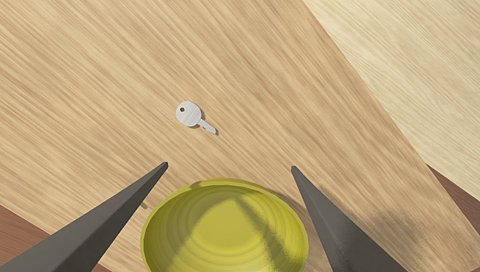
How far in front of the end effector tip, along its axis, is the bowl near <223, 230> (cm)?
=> The forward distance from the fingertips along the tool axis to the bowl near <223, 230> is 4.1 cm.
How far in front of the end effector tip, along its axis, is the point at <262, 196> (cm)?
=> The forward distance from the fingertips along the tool axis to the point at <262, 196> is 3.4 cm.
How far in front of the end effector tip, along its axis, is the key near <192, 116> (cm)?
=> The forward distance from the fingertips along the tool axis to the key near <192, 116> is 4.3 cm.
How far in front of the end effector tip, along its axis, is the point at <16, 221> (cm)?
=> The forward distance from the fingertips along the tool axis to the point at <16, 221> is 3.9 cm.
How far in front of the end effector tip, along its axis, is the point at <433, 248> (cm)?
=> The forward distance from the fingertips along the tool axis to the point at <433, 248> is 5.2 cm.
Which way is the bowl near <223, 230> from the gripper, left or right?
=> Horizontally, the bowl near <223, 230> is offset from the gripper to the left.
